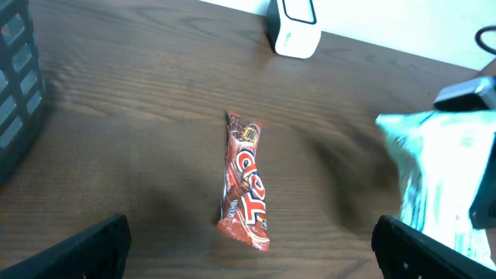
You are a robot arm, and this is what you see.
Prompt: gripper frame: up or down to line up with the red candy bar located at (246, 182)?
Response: The gripper should go down.

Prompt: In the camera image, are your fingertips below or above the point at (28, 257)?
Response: In the camera image, the fingertips are above the point at (28, 257).

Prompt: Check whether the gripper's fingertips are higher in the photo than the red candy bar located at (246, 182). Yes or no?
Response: No.

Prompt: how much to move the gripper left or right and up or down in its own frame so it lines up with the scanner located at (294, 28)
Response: Move 8.1 cm right and 5.4 cm up.

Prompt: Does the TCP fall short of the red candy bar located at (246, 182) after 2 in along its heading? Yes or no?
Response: Yes

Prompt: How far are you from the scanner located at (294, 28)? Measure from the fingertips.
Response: About 43.9 cm straight-line.

